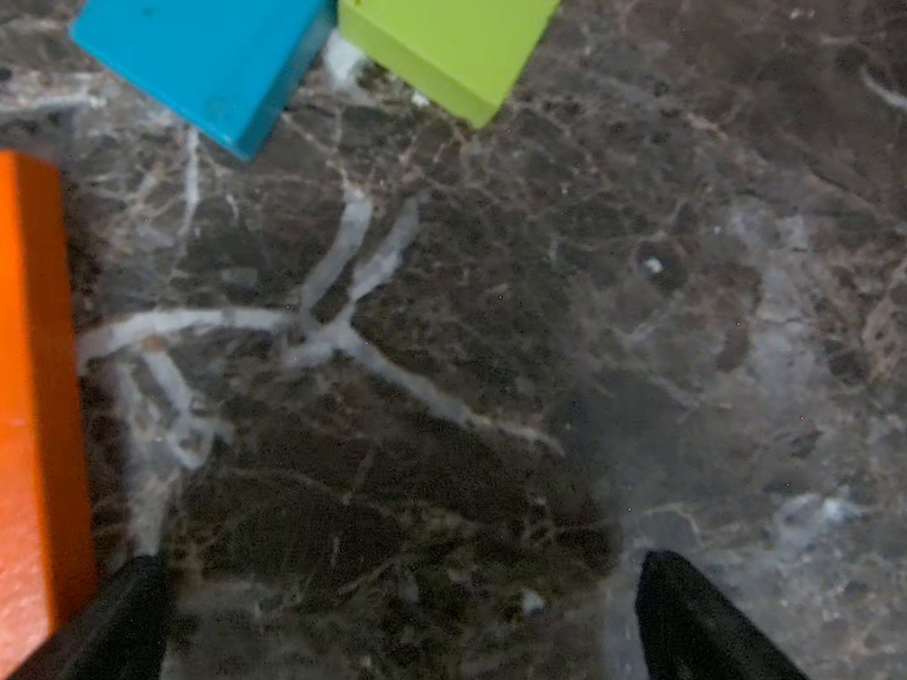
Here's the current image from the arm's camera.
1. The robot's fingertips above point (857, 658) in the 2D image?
Yes
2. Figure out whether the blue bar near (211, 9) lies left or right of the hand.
Left
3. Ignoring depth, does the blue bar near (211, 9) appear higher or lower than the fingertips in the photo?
Higher
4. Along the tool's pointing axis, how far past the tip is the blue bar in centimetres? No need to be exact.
3 cm
